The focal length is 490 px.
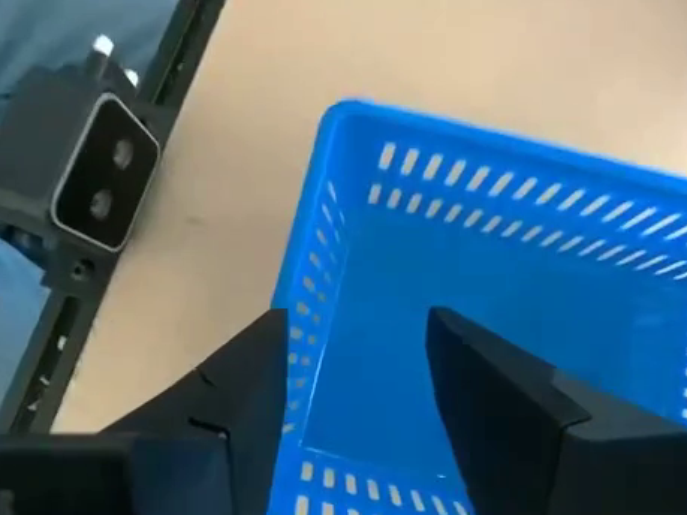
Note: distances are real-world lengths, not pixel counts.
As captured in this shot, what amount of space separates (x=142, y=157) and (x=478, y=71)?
13.6 cm

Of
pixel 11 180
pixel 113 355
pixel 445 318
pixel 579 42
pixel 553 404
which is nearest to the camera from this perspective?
pixel 553 404

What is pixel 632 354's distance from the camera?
18.0 centimetres

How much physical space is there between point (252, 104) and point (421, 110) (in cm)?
6.7

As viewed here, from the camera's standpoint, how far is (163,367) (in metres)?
0.169

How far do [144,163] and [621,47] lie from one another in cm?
19.7

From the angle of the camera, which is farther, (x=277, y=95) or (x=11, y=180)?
(x=277, y=95)

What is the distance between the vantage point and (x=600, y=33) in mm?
207

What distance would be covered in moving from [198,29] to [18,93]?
0.086 meters

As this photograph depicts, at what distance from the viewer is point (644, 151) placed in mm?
196

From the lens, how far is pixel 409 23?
0.669 feet

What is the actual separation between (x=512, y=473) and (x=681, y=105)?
19.4cm

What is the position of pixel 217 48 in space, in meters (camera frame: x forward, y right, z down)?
(0.198, -0.052, -0.086)

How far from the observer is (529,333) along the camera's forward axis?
179 mm

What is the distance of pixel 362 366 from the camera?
173mm

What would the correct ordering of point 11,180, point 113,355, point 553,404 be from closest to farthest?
point 553,404 → point 11,180 → point 113,355

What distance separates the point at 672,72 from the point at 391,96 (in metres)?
0.118

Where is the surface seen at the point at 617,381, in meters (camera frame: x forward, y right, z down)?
(0.177, 0.098, 0.044)

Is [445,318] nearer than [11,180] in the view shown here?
Yes

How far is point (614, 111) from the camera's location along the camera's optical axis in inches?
7.84

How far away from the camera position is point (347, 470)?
163 mm

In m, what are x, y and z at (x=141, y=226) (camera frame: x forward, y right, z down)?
(0.180, -0.076, -0.011)

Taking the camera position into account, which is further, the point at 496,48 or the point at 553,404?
the point at 496,48
